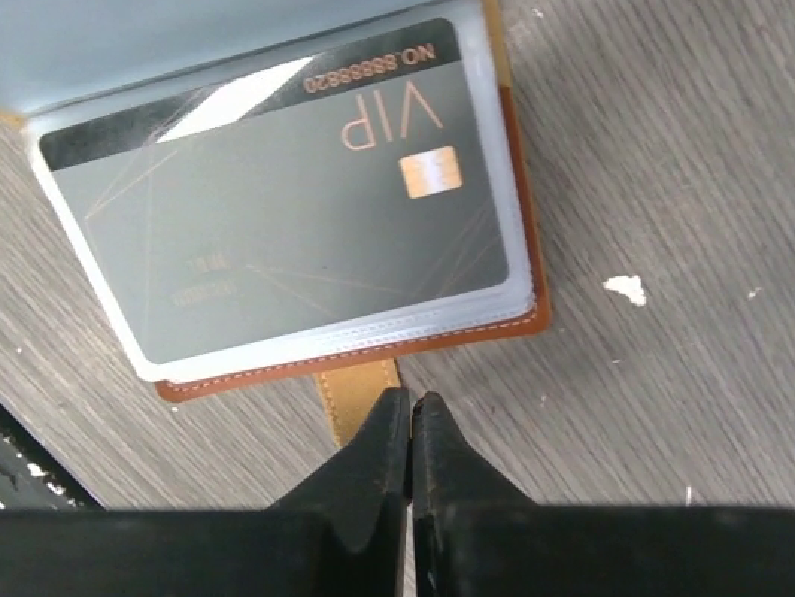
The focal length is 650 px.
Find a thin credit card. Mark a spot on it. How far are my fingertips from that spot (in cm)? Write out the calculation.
Where the fingertips would meet: at (408, 404), depth: about 14.9 cm
Thin credit card: at (278, 194), depth: about 14.4 cm
Ahead = object depth - fingertip depth = 14.4 - 14.9 = -0.5 cm
Right of the fingertips: about -2.9 cm
Down from the fingertips: about -4.7 cm
Straight-line distance = sqrt(ahead^2 + right^2 + down^2) = sqrt((-0.5)^2 + (-2.9)^2 + (-4.7)^2) = 5.5 cm
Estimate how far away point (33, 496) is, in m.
0.23
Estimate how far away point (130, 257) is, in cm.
15.5
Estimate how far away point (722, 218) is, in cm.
13.8
